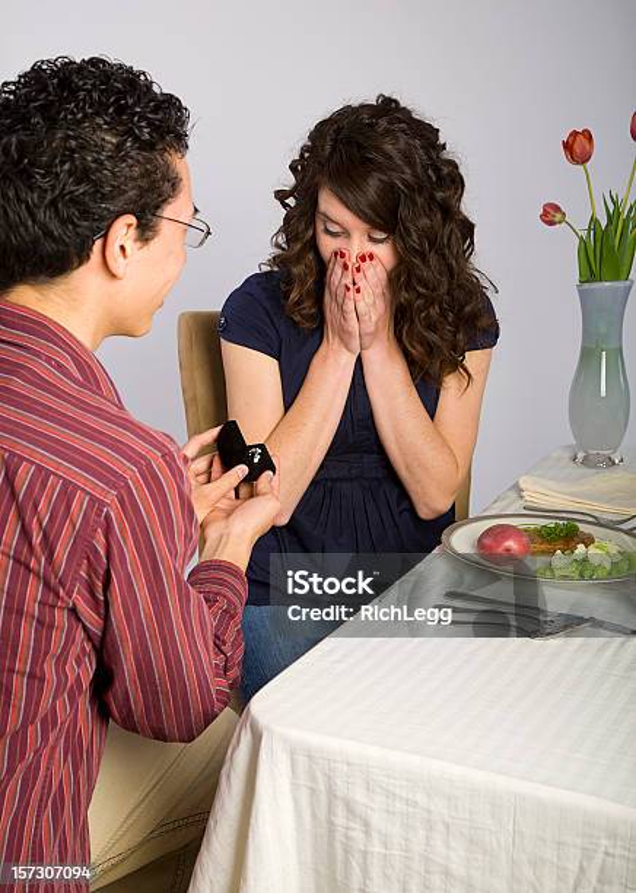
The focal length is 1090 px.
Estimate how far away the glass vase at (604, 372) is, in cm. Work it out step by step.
Endpoints: (601, 282), (598, 466)
Physical size ~ 30.2 cm
Size in pixels = sqrt((601 - 598)**2 + (466 - 282)**2) = 184 px
Distance = focal length * physical size / size in pixels = 1090 * 30.2 / 184 = 178.9 cm
